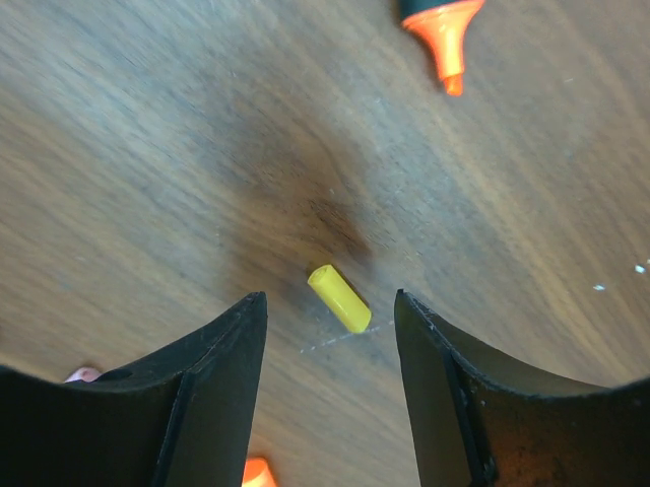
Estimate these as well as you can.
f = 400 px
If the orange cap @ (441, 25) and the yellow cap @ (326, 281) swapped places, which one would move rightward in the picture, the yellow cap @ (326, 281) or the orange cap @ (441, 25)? the yellow cap
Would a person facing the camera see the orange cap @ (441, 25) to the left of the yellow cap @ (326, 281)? yes
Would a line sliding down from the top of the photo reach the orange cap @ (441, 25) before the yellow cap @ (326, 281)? yes
